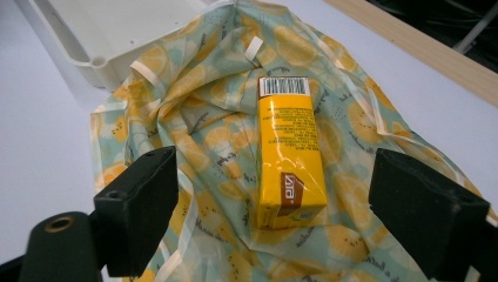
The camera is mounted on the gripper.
[INFO] spatial distance the yellow packet at x=293, y=195 to the lemon-print fabric bag at x=173, y=113 (inches): 5.3
[INFO] the yellow packet at x=293, y=195 physical width (inches): 1.5
[INFO] the yellow packet at x=293, y=195 maximum length (inches): 4.4
[INFO] distance from camera to the yellow packet at x=293, y=195 (inches): 6.1
